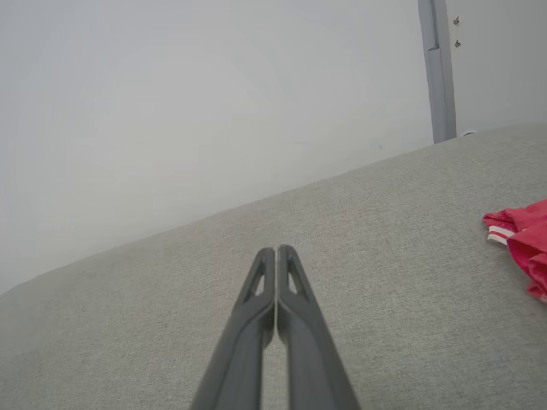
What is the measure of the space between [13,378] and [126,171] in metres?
0.410

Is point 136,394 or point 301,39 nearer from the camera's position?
point 136,394

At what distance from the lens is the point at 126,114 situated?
583 mm

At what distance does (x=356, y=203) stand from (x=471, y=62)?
0.455 meters

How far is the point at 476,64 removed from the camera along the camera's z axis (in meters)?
0.588

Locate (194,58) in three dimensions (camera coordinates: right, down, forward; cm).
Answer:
(-14.1, -26.3, 53.8)

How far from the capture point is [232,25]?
513 millimetres

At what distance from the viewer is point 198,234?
0.451 metres

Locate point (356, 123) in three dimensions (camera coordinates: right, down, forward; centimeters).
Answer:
(16.4, -15.9, 59.6)

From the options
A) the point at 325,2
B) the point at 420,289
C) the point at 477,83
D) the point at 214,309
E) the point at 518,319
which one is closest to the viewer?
the point at 518,319

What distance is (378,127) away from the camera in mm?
599

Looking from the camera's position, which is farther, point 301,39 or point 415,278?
point 301,39

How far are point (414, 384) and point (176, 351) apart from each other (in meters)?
0.196

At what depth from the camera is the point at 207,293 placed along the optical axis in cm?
32.0

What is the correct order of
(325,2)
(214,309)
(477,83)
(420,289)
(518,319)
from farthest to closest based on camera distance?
1. (477,83)
2. (325,2)
3. (214,309)
4. (420,289)
5. (518,319)

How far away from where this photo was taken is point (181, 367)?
258 mm

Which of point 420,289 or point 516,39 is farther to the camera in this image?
point 516,39

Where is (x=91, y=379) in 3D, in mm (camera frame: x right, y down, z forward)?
(-174, 168, 285)

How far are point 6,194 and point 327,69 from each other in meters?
0.745

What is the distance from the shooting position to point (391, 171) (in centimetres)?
40.3

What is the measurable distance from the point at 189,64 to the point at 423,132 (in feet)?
1.528

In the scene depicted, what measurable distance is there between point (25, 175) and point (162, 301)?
542 millimetres

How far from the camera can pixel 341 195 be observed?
393mm
